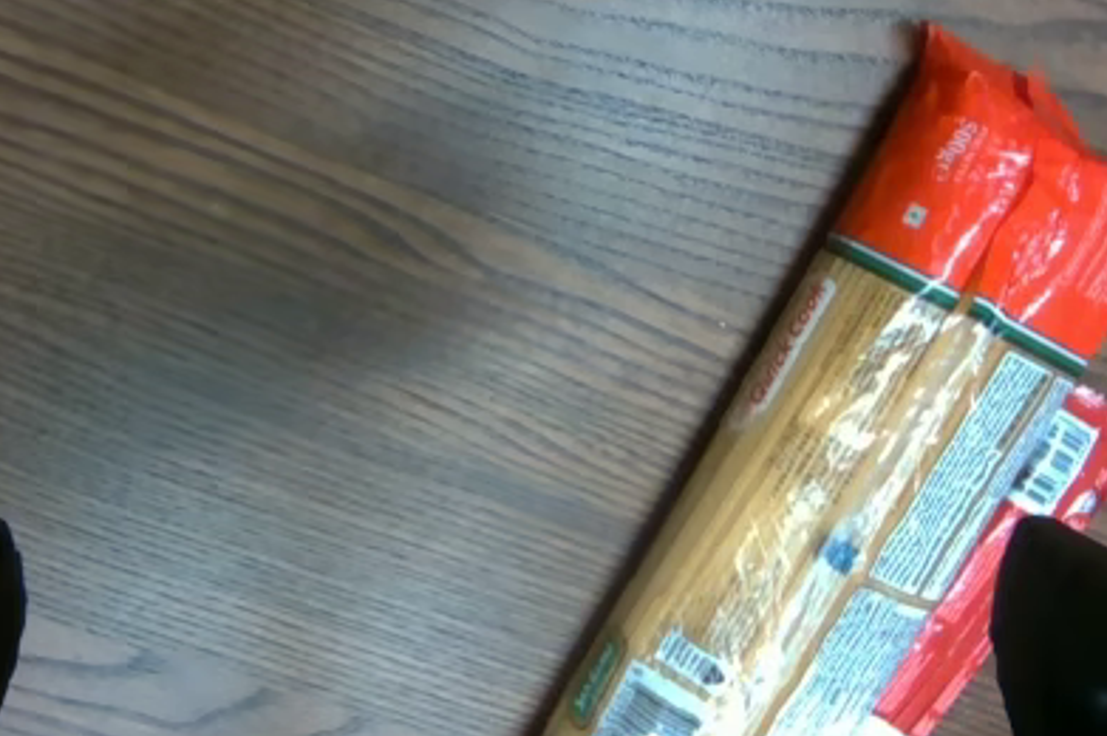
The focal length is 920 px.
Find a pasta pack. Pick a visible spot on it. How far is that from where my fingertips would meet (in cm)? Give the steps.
Where the fingertips would meet: pixel (484, 569), depth: about 9.5 cm
Pasta pack: pixel (952, 309), depth: about 24.8 cm
Ahead = object depth - fingertip depth = 24.8 - 9.5 = 15.3 cm
Right of the fingertips: about 12.5 cm
Down from the fingertips: about -1.6 cm
Distance = sqrt(ahead^2 + right^2 + down^2) = sqrt(15.3^2 + 12.5^2 + (-1.6)^2) = 19.8 cm
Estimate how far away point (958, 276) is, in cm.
24.7
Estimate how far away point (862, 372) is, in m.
0.253
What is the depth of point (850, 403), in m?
0.254
